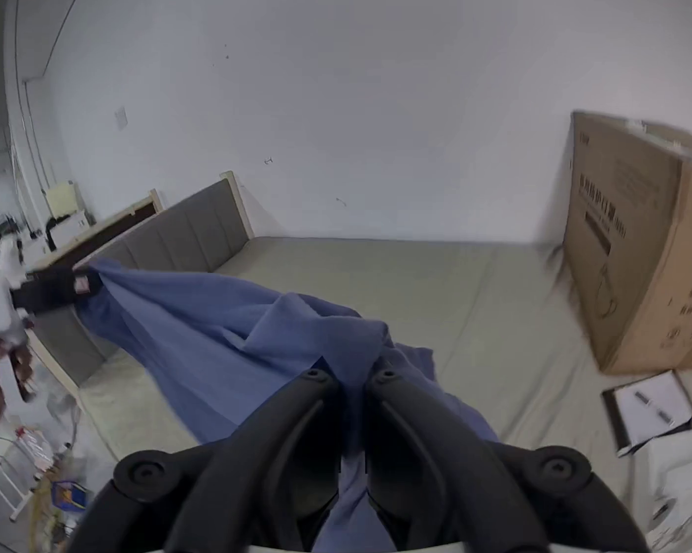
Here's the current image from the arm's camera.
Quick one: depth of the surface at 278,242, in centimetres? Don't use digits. One hundred thirty-six centimetres
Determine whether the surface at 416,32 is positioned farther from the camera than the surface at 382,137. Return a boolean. False
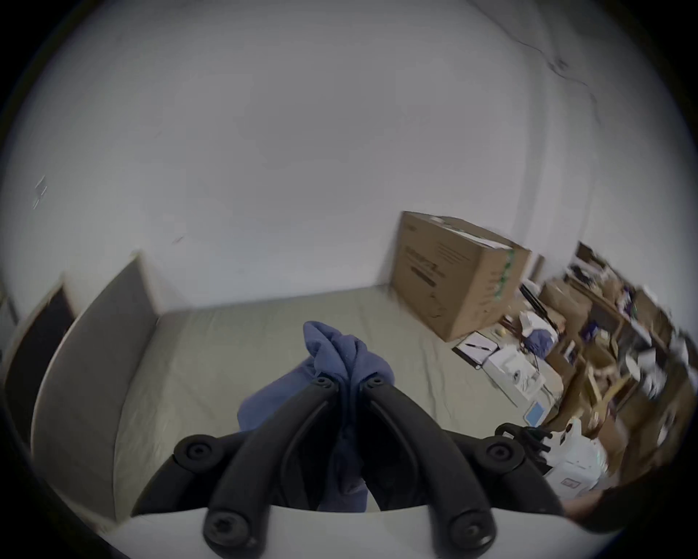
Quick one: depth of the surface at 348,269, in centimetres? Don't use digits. One hundred twenty-four centimetres
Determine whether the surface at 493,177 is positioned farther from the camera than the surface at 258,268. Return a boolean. True
